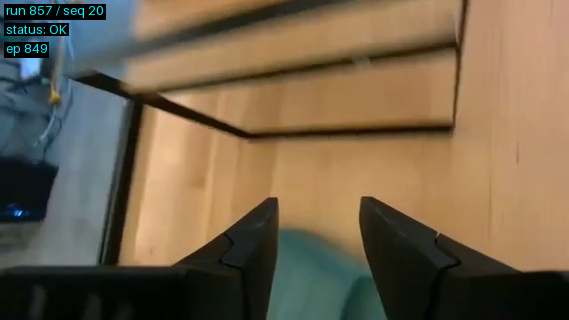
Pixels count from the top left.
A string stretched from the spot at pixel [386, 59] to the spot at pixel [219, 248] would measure 25 centimetres.
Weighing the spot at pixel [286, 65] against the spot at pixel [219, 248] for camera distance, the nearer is the spot at pixel [219, 248].
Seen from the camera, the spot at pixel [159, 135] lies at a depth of 39 centimetres.
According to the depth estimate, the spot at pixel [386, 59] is 26 centimetres from the camera.
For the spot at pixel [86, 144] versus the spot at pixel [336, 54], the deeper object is the spot at pixel [86, 144].
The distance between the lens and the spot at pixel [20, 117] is 249 centimetres.
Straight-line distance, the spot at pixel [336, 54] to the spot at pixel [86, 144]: 237 centimetres.
